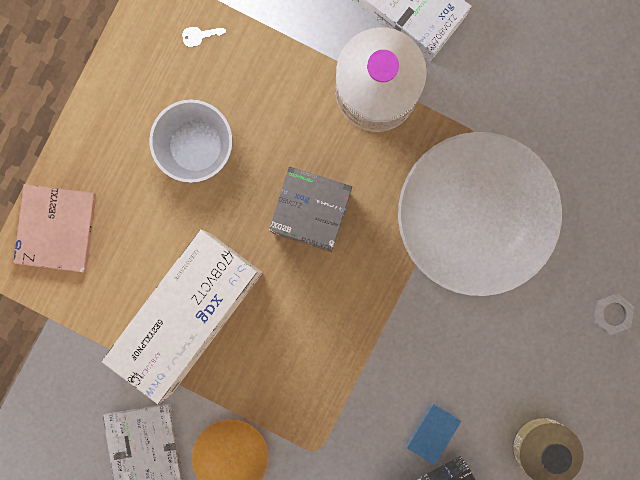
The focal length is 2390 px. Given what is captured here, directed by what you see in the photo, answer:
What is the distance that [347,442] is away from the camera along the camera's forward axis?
2.55m

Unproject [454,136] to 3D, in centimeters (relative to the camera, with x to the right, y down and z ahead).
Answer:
(14.2, -10.9, 251.7)

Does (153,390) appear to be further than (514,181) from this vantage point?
No

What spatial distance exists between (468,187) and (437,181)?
34mm

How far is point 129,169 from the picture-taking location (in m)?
2.56

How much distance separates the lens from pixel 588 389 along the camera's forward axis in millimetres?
2552

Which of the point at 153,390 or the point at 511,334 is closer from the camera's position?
the point at 153,390

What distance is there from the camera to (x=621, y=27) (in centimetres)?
255.8

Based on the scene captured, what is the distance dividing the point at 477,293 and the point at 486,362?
3.34 inches

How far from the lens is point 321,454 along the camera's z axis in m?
2.55

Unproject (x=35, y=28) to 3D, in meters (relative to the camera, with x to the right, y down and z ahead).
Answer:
(-0.391, -0.291, 3.284)

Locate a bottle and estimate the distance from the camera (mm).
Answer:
(547, 450), 2384 mm

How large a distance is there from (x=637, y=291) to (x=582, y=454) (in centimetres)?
21.6

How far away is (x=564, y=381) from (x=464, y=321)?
0.12m

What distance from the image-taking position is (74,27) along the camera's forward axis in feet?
10.77

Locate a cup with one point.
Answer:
[190,140]

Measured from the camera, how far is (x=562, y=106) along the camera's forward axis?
255.7 cm

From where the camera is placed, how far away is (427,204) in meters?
2.55

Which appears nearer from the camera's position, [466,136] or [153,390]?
[153,390]
